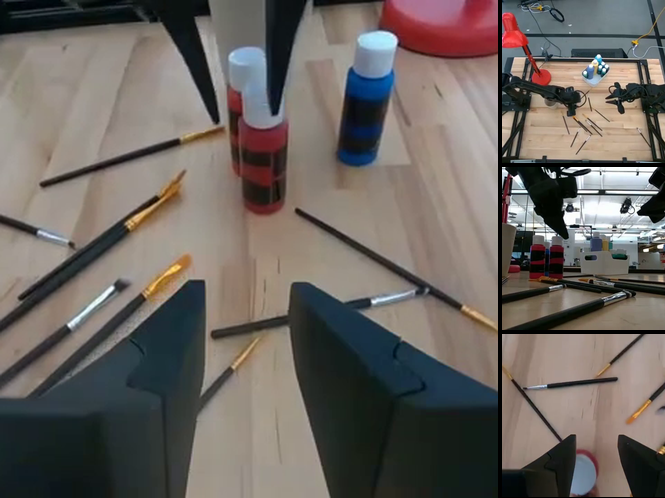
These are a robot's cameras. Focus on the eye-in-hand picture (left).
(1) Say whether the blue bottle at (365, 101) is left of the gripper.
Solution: No.
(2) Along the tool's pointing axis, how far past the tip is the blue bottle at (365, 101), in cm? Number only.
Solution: 24.9
